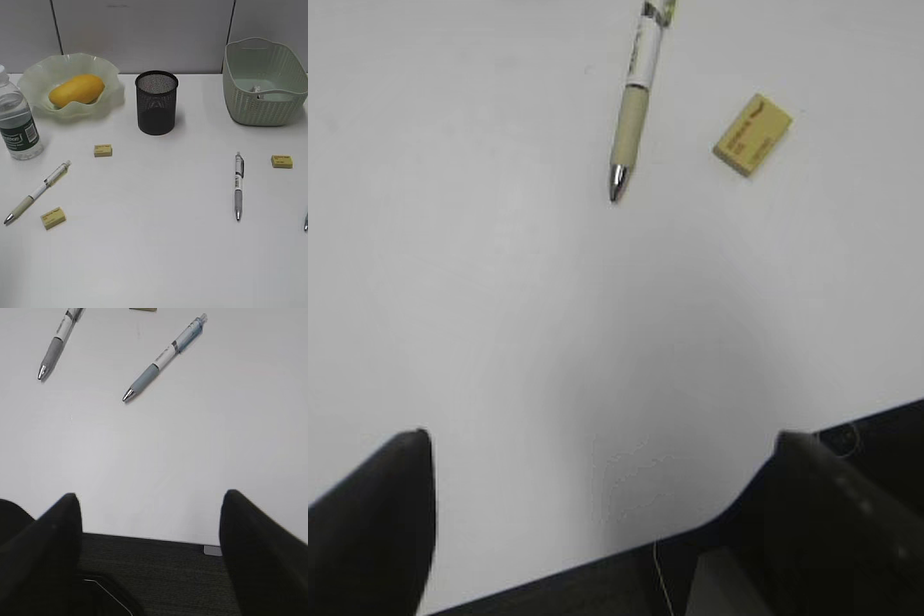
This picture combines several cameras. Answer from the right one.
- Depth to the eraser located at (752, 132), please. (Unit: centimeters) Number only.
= 29.7
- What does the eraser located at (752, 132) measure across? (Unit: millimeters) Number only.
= 21
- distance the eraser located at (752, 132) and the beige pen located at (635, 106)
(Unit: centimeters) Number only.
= 5.2
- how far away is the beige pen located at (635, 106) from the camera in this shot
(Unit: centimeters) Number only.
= 30.5
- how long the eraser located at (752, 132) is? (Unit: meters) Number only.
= 0.033
